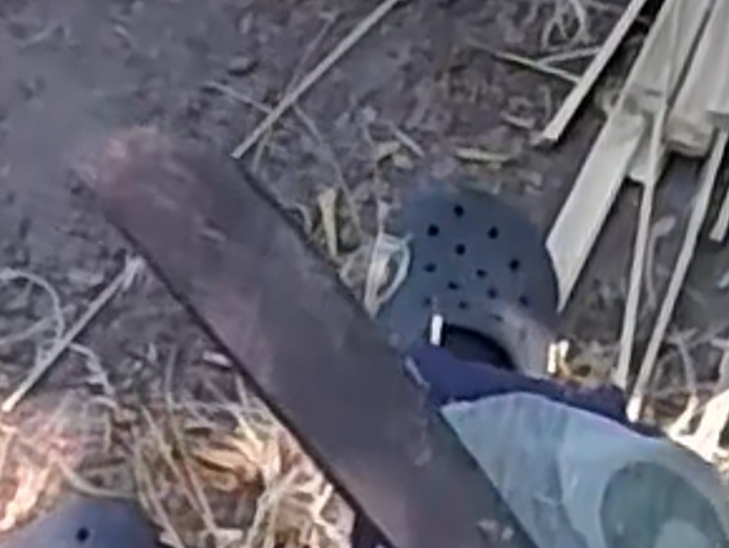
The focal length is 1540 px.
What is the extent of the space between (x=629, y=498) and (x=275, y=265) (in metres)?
0.138

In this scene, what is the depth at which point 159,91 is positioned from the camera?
1.297 m

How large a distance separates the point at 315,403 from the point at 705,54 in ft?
3.062

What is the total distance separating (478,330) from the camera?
1033 millimetres

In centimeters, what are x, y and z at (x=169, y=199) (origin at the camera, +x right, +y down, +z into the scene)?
(-5.5, -2.1, 43.5)

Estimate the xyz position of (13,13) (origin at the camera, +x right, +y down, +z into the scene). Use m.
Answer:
(-0.310, -0.230, 1.356)

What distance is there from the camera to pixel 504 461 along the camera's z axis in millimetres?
501

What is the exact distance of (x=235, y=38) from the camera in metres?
1.340

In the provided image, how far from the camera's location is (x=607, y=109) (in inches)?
50.40

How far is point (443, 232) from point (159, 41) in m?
0.382

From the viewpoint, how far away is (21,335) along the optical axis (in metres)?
1.157

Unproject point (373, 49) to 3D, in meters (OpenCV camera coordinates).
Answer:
(0.008, -0.197, 1.343)

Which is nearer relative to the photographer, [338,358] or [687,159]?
[338,358]

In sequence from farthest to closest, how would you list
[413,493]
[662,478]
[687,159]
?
[687,159] → [662,478] → [413,493]

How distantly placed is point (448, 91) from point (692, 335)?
312 millimetres

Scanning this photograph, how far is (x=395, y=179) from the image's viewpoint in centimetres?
124.7

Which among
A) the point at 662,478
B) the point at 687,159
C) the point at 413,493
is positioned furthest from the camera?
the point at 687,159

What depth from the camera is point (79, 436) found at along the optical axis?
1095 millimetres

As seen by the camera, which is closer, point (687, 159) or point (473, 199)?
point (473, 199)

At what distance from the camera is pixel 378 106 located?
130.3cm

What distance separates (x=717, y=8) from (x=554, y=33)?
0.142 metres

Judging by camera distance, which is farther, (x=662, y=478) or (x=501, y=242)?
(x=501, y=242)
